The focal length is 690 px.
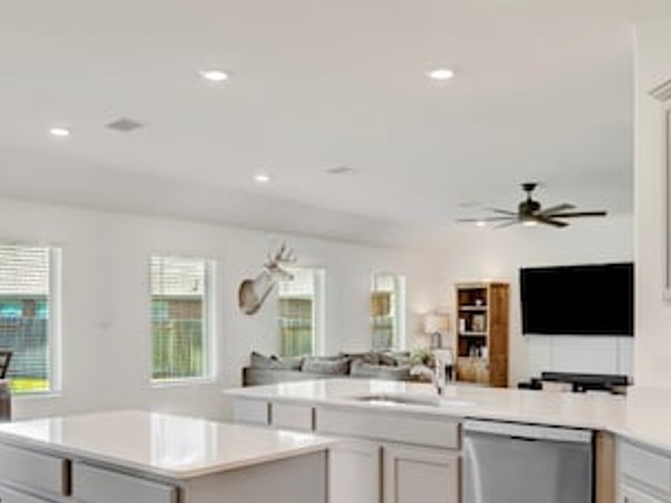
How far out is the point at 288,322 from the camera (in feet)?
28.9

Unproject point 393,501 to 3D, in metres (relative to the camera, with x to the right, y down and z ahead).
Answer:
(0.29, 1.25, 3.31)

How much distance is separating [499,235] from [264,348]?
4240mm

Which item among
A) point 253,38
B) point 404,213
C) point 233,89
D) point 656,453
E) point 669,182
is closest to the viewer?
point 656,453

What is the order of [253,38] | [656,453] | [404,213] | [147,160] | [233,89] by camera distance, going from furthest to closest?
[404,213] > [147,160] > [233,89] > [253,38] > [656,453]

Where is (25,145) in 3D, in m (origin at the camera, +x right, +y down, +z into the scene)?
(-2.37, -0.80, 5.42)

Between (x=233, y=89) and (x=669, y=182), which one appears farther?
(x=233, y=89)

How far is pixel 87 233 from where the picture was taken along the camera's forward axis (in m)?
6.81

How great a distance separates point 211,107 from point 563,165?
3.34 meters

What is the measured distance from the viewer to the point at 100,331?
6.82 metres

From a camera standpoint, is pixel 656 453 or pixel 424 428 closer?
pixel 656 453

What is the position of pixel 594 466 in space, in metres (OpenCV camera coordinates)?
(1.06, 0.88, 2.73)

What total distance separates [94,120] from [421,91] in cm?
223

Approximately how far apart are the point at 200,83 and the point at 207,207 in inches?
137

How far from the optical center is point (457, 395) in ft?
12.2

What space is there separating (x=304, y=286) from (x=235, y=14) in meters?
6.19

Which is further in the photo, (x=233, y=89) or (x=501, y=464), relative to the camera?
(x=233, y=89)

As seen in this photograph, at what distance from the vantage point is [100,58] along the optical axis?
12.0 ft

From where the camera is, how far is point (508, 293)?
10.3 meters

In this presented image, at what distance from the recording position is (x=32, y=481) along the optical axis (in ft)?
7.91

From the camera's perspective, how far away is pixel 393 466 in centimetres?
333

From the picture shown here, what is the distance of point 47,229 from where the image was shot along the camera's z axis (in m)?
6.51

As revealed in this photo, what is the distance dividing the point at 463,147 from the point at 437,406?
2731 mm
